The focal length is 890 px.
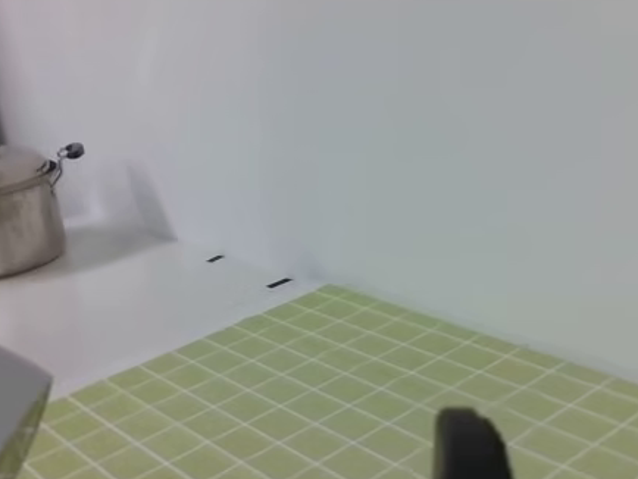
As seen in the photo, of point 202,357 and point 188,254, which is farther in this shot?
point 188,254

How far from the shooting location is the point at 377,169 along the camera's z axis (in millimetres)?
958

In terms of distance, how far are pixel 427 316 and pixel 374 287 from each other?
8.6 cm

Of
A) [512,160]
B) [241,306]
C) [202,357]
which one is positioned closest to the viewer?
[512,160]

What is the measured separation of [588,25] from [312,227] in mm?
438

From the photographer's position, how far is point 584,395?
0.76 meters

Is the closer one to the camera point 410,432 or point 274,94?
point 410,432

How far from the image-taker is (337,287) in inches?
41.77

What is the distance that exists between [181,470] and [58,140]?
3.223ft

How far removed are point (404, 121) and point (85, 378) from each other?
410 mm

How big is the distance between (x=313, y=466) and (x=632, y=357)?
11.74 inches

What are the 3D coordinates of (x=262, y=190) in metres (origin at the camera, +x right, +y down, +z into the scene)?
(-0.071, -0.062, 1.126)

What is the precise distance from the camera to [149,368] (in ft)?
2.93

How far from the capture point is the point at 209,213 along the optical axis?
4.060 ft

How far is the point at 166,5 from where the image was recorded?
1.17m

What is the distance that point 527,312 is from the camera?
855 millimetres

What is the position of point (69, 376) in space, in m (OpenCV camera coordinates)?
(-0.251, 0.138, 0.893)

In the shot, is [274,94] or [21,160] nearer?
[274,94]

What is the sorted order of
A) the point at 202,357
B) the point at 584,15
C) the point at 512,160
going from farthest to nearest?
the point at 202,357, the point at 512,160, the point at 584,15

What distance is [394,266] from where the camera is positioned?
98.0 centimetres

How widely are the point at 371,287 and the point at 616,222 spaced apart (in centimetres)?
33.3

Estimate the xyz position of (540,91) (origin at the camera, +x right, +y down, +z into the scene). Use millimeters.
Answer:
(188, -125, 775)

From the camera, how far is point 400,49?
34.82 inches
